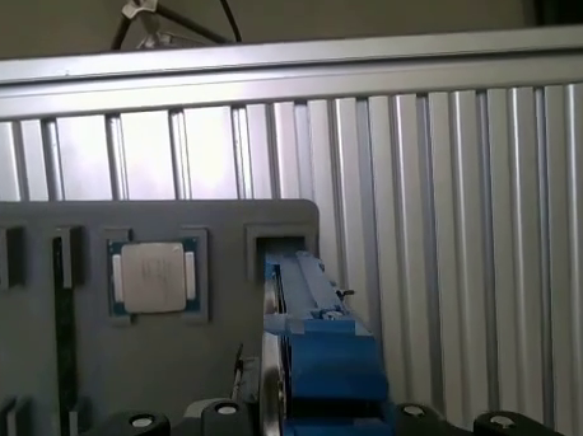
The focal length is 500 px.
Pixel x=470, y=270 is more remote from the camera than pixel x=26, y=291 by 45 mm.
The estimated depth of pixel x=79, y=364 from the camera is 306 mm.
The tray at x=36, y=347 sits 300 mm from the camera.
Pixel x=83, y=300 is at a depth of 301 mm.
The scene depth at pixel x=544, y=66 is 340 mm.
In the real scene, the tray at x=36, y=347 and pixel x=195, y=65 are separated by 202 mm, point to point.
In camera coordinates, pixel x=195, y=65 has a depth of 309 mm.
The depth of pixel x=377, y=291 is 335 mm.
